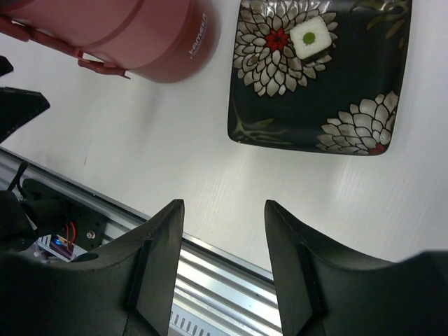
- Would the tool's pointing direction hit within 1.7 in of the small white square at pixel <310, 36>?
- no
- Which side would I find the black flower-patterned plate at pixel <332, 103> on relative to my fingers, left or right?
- That's right.
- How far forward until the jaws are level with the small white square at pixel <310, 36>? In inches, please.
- Close to 9.3 in.
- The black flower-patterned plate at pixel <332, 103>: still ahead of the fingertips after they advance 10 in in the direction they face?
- no
